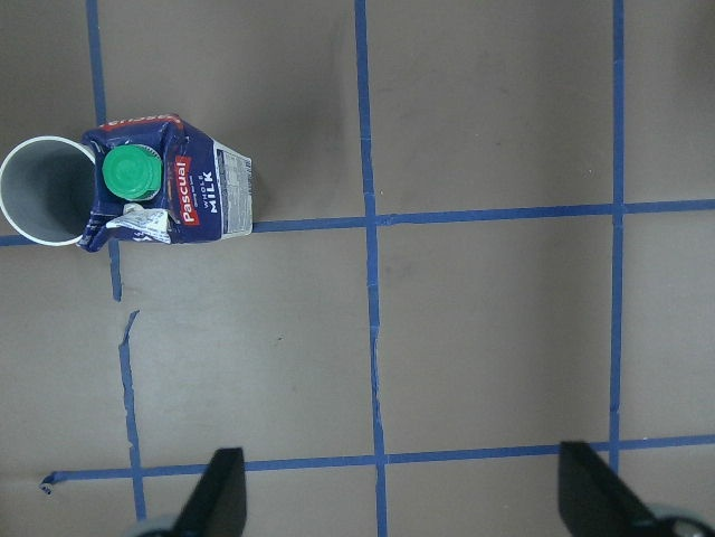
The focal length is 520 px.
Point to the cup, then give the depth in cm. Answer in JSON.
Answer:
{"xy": [45, 190], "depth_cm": 44.4}

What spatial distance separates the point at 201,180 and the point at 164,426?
0.284 meters

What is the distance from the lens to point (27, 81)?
47.2 centimetres

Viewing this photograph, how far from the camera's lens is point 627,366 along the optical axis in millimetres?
514

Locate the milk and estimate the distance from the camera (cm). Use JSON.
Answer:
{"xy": [169, 190], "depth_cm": 30.2}

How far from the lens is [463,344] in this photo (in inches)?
20.02

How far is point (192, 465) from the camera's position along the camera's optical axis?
521 mm

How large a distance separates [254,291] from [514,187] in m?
0.266

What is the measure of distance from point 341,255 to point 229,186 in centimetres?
13.3

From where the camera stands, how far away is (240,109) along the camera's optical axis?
1.565ft

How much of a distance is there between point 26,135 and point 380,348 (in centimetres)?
38.7

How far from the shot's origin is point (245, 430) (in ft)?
1.695

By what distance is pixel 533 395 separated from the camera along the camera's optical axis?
0.516 m

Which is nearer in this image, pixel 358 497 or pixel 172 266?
pixel 172 266

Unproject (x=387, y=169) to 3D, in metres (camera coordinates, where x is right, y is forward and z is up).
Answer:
(0.025, 0.486, 0.093)

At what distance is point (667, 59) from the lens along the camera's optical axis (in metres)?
0.477

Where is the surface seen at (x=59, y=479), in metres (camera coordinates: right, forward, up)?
(-0.303, 0.521, -0.212)

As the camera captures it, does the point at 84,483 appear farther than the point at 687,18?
Yes
